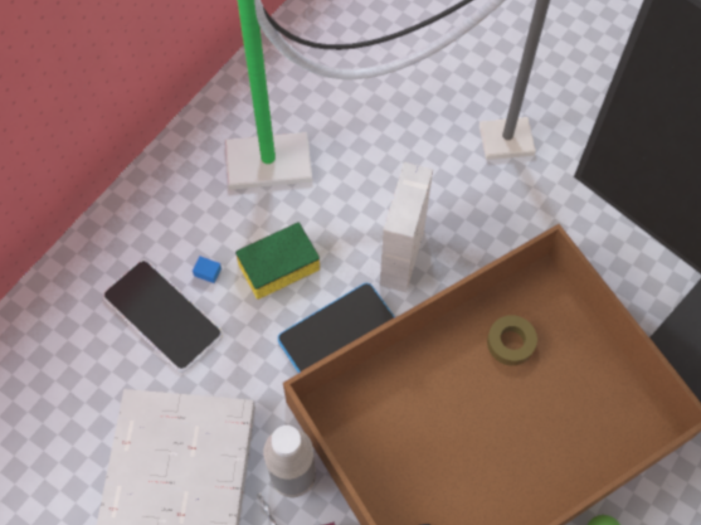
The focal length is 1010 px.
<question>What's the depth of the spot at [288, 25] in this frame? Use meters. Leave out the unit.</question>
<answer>1.49</answer>
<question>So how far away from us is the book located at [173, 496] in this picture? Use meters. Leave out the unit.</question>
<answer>1.16</answer>
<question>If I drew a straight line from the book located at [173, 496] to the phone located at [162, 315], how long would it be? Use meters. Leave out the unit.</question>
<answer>0.23</answer>
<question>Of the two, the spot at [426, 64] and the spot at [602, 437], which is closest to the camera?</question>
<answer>spot at [602, 437]</answer>
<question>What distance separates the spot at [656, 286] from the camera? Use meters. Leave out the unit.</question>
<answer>1.31</answer>
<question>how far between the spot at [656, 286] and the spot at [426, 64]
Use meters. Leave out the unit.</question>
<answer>0.46</answer>
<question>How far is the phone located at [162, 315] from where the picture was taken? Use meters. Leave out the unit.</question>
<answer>1.28</answer>
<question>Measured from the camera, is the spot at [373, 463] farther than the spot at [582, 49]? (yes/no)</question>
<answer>no</answer>
